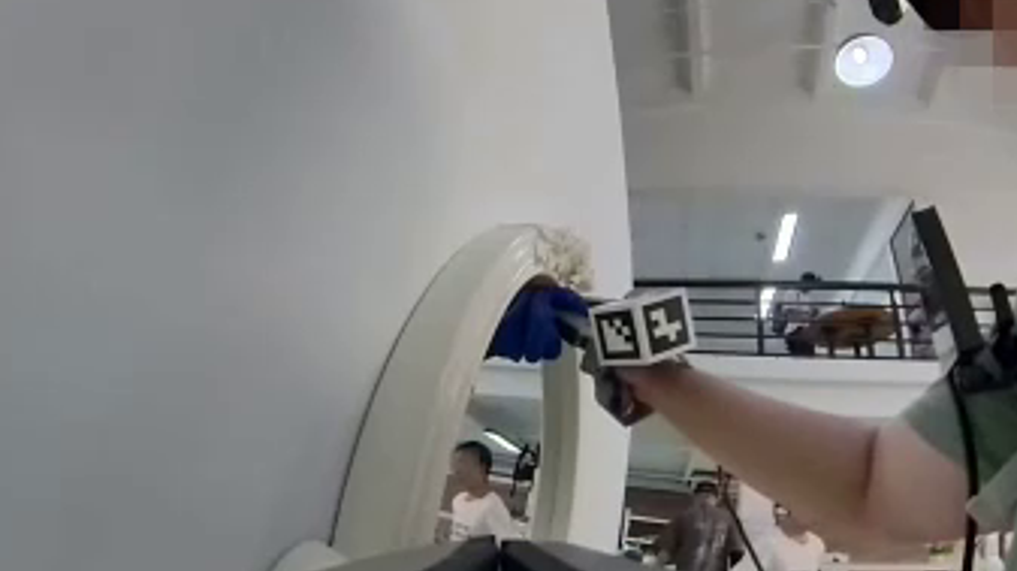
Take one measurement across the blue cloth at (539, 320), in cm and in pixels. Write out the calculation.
Real size ≈ 11.1 cm
Opposite edges: (515, 357), (562, 287)
Size in pixels = √((562 - 515)² + (357 - 287)²) = 84 px
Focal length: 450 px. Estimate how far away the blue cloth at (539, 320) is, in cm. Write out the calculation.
Distance from the camera = focal length · real size / size in pixels = 450 · 11.1 / 84 = 59.5 cm
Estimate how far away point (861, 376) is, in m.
3.431
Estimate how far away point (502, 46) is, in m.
0.504
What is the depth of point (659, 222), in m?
6.190
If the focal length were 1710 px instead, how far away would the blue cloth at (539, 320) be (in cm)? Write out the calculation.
Distance from the camera = focal length · real size / size in pixels = 1710 · 11.1 / 84 = 226.0 cm
